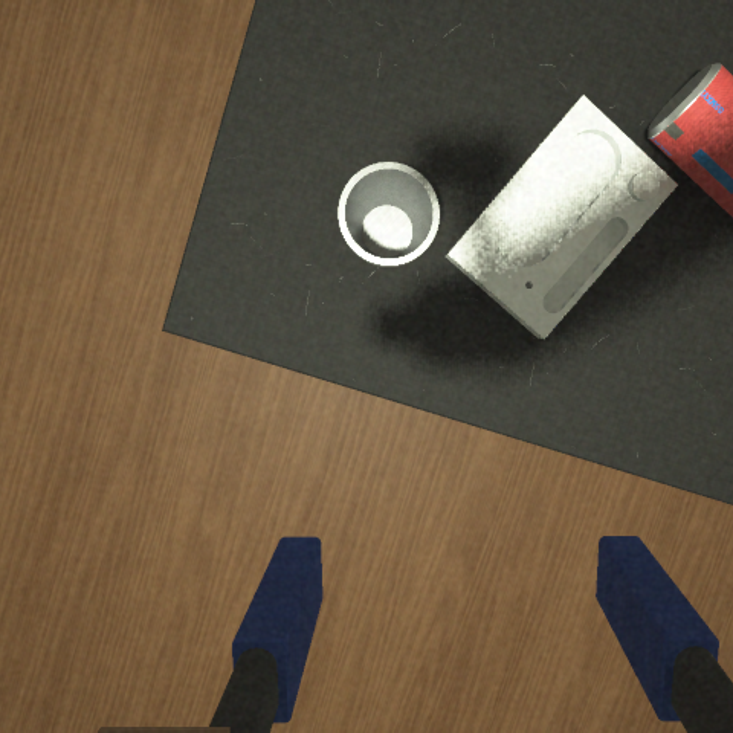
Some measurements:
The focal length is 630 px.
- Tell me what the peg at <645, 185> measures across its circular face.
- Around 2.2cm
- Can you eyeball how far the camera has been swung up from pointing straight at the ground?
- Around 6°
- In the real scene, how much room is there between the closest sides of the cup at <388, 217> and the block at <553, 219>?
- Around 2.2cm
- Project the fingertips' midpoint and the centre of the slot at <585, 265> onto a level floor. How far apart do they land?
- Around 16.7cm
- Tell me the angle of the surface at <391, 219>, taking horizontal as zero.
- Around 0°
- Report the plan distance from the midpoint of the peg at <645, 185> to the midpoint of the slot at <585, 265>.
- Around 7.3cm
